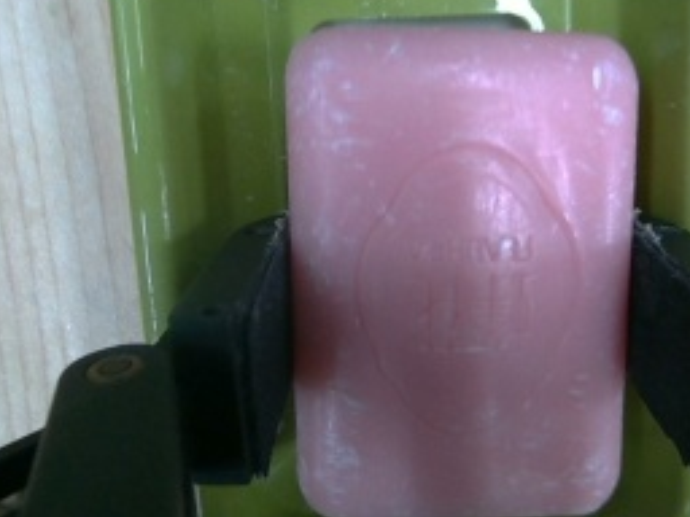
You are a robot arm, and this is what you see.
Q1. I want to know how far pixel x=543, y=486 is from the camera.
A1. 7 cm

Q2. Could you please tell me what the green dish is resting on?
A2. The green dish is resting on a light wooden surface.

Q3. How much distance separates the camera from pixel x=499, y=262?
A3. 7 cm

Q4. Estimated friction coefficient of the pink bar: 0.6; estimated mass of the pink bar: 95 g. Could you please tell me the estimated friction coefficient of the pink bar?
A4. The estimated friction coefficient of the pink bar is 0.6.

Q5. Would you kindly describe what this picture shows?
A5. A close-up view shows a pink bar with an embossed oval design held between two black gripper fingers over a green dish, with pale wood visible at the left.

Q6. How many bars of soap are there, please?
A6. One bar

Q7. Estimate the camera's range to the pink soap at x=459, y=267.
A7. 7 cm

